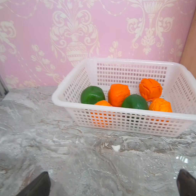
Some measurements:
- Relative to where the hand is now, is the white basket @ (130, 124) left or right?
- From what I can see, right.
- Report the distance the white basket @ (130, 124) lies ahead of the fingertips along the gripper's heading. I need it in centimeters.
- 20 centimeters along the approach axis.
